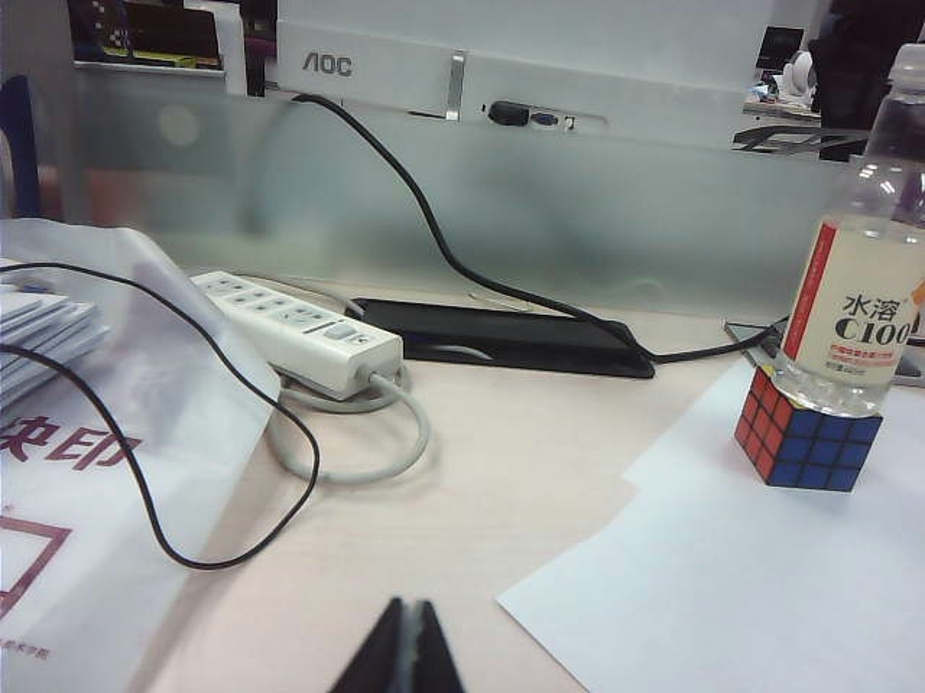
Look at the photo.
In 3D, how far are the fingertips from the power strip at <297, 332> (mm)? No need to be exact.
About 368 mm from the power strip at <297, 332>.
